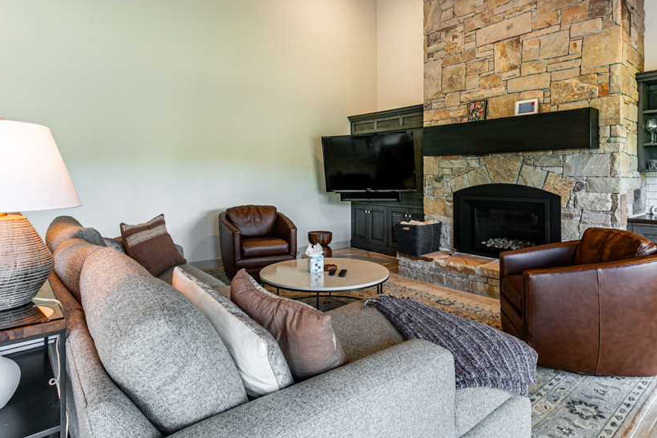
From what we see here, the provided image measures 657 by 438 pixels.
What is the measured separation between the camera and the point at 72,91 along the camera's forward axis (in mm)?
4392

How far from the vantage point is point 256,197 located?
5.69 m

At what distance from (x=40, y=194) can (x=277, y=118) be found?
184 inches

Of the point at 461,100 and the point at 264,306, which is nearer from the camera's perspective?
the point at 264,306

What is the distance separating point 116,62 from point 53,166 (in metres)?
3.87

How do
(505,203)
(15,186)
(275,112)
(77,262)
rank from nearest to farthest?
(15,186) → (77,262) → (505,203) → (275,112)

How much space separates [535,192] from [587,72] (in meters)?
1.17

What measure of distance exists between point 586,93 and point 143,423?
4097 mm

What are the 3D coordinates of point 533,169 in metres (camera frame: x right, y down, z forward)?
(2.05, -0.50, 4.00)

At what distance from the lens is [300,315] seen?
122 cm

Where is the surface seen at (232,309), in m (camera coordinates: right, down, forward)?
(-0.29, 0.27, 1.26)

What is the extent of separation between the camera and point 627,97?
3461 millimetres

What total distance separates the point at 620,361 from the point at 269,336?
2189 mm

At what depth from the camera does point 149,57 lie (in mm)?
4799

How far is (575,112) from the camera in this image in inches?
136

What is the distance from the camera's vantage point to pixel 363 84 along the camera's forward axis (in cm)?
661

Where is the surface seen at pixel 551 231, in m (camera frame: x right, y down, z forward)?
(2.18, 0.12, 3.91)

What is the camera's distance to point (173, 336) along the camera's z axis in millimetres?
939

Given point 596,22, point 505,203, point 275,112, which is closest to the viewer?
point 596,22

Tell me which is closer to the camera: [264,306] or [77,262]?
[264,306]

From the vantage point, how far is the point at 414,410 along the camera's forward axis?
3.78 feet

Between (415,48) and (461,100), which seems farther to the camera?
(415,48)

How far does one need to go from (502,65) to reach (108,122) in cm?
427
